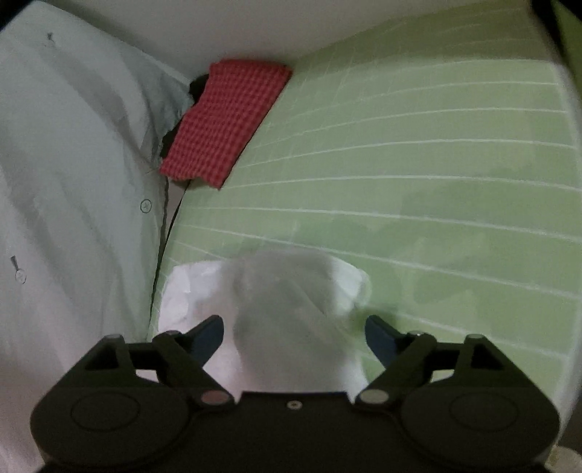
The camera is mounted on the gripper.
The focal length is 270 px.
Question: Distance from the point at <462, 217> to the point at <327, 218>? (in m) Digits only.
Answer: 0.122

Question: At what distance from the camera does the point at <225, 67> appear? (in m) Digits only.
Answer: 0.414

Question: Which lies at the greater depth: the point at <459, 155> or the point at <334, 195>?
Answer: point at <334, 195>

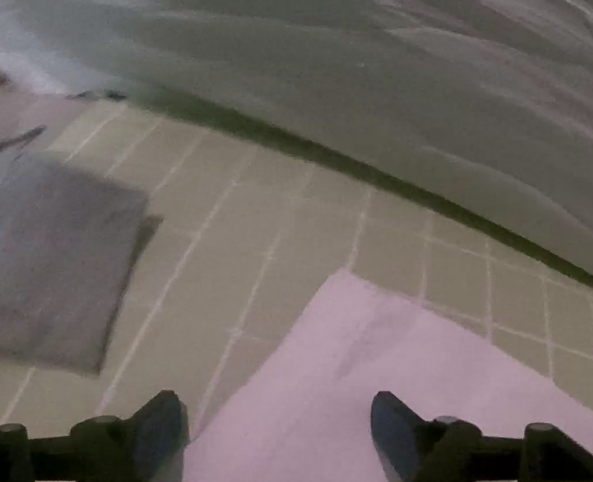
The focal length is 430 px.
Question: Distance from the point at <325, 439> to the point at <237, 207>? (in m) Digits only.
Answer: 0.122

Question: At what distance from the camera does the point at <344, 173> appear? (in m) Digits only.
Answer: 0.247

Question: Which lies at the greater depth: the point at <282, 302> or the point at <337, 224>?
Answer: point at <337, 224>

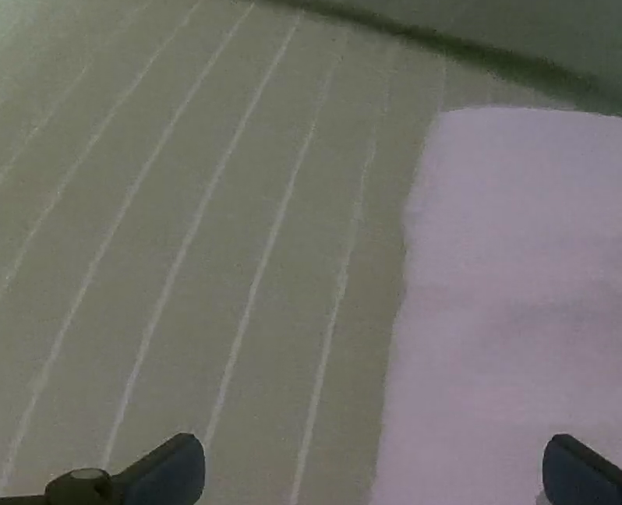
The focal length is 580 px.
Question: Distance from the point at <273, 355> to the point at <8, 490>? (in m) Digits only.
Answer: 0.134

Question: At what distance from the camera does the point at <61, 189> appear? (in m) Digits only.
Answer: 0.304

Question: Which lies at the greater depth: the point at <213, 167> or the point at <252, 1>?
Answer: point at <252, 1>

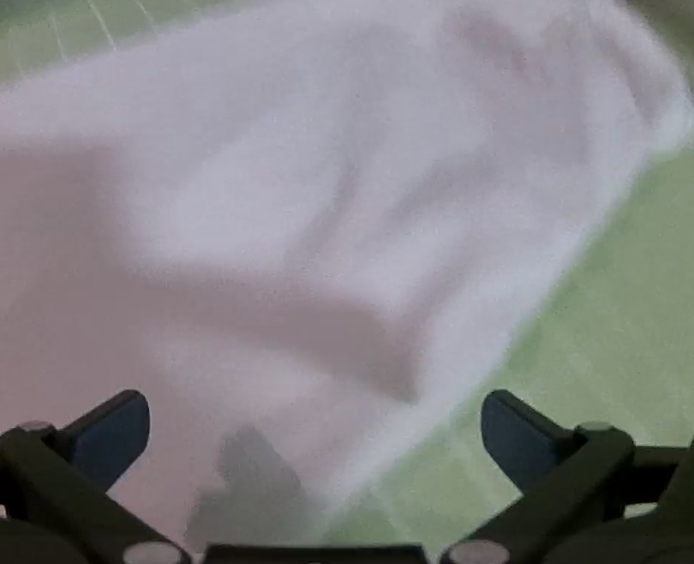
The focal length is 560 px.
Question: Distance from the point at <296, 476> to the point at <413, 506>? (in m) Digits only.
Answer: 0.046

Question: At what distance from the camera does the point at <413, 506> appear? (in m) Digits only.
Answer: 0.201

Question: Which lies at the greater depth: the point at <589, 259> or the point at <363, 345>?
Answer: point at <589, 259>

